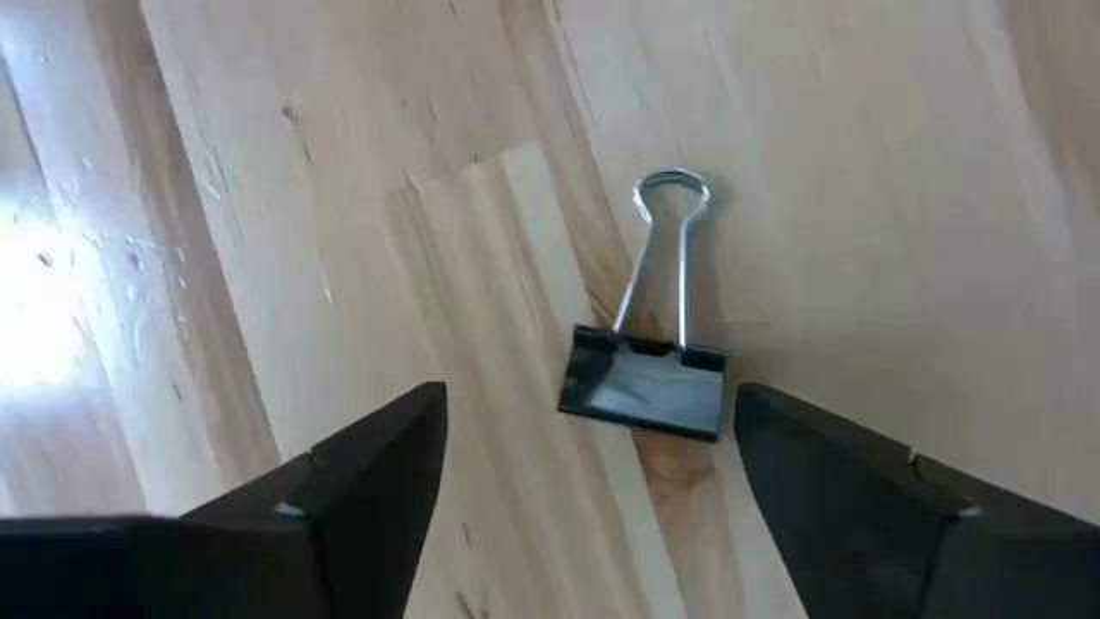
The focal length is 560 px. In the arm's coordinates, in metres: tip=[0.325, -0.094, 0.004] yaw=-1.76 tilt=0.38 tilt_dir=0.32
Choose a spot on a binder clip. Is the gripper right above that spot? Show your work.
Binder clip: pixel (643, 384)
Where the gripper would land: (612, 398)
Gap right in the picture: about 0.006 m
Gap up in the picture: about 0.003 m
Picture right, in the arm's axes = (cos(yaw), sin(yaw)) = (cos(-1.76), sin(-1.76)) = (-0.188, -0.982)
Picture up, in the arm's axes = (-sin(yaw), cos(yaw)) = (0.982, -0.188)
Move = gap right * picture right + gap up * picture up = 0.006 * (-0.188, -0.982) + 0.003 * (0.982, -0.188) = (0.002, -0.006) m
New position = tip + move = (0.325, -0.094) + (0.002, -0.006) = (0.327, -0.100) m
Distance to move = sqrt(0.002^2 + (-0.006)^2) = 0.006 m
Lined up (within 0.02 m)? 0.006 < 0.02, so yes
